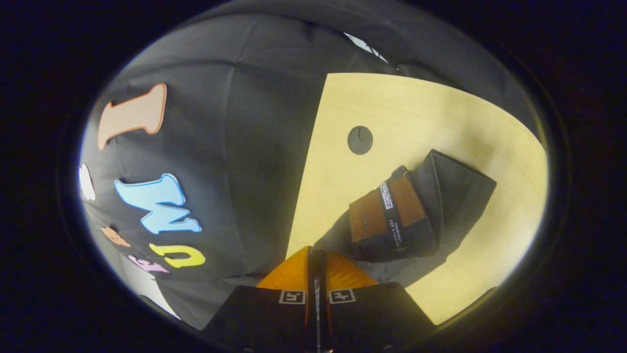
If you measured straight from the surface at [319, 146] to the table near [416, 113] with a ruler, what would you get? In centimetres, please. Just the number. 27.3
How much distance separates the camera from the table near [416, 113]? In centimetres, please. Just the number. 18.6
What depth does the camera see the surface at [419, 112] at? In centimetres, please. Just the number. 18.1
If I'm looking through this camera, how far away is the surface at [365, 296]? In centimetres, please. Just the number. 6.0
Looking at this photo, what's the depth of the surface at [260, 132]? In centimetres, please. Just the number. 52.6
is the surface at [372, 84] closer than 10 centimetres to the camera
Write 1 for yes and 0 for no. 0
